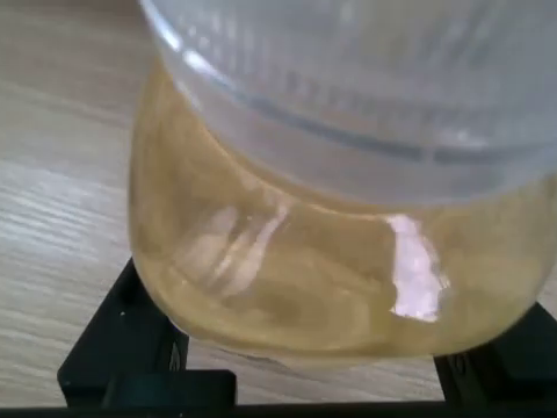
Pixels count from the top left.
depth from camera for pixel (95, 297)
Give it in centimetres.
~18.4 centimetres
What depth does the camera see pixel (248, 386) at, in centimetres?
~18.1 centimetres
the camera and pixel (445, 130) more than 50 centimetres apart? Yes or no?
No
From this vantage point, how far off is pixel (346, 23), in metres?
~0.240 metres
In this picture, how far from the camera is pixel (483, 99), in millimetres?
~251 millimetres
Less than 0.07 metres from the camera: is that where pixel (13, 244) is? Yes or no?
No
